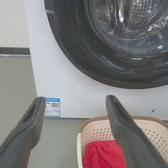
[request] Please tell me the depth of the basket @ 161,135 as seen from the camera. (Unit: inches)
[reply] That's 20.3 in.
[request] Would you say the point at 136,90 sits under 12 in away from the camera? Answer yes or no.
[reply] no
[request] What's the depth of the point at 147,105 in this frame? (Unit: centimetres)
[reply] Depth: 59.9 cm.
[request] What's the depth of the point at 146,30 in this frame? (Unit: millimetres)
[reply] It's 457 mm away.
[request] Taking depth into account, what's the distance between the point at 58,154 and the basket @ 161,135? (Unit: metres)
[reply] Around 0.367 m.
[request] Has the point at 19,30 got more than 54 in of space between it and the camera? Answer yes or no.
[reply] no
